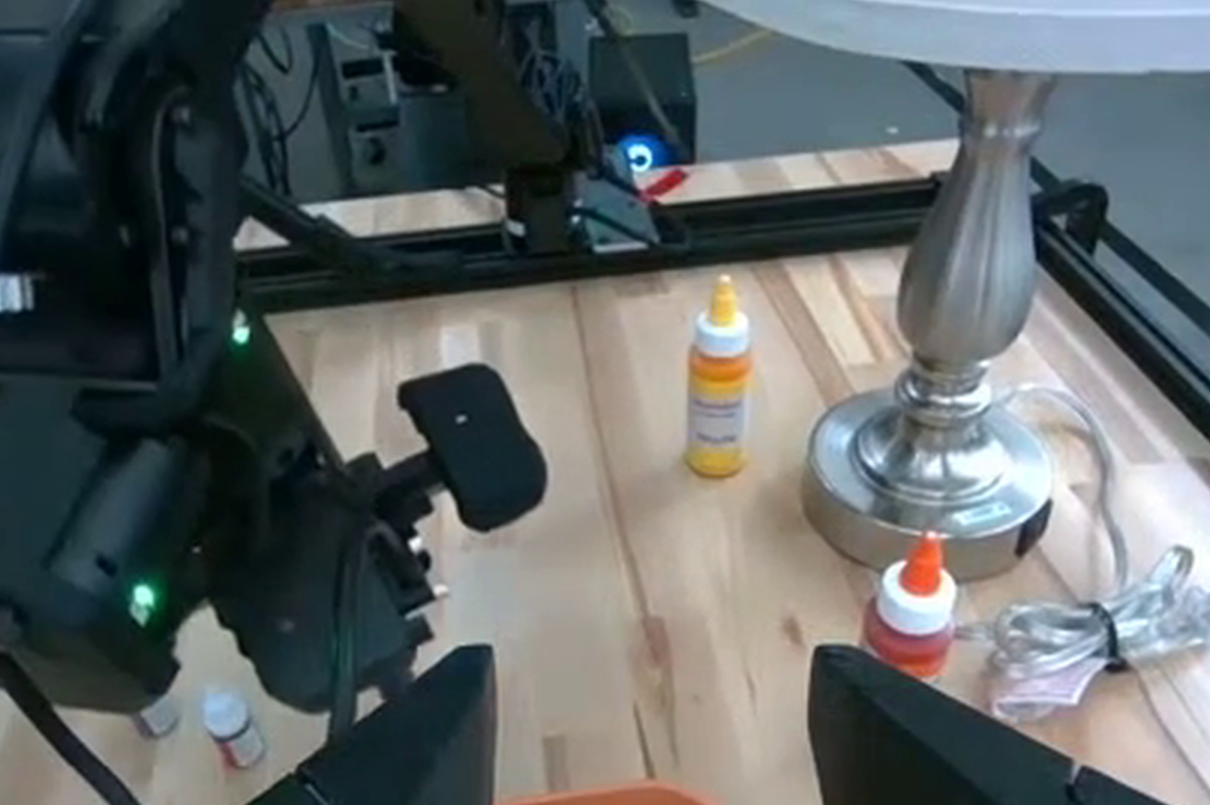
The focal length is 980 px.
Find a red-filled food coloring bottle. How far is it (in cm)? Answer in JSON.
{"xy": [908, 611], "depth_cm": 36.6}
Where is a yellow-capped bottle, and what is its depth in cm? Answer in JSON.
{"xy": [722, 340], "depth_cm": 51.0}
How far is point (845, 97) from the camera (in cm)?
304.1
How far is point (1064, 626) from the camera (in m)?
0.43
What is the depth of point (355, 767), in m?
0.08
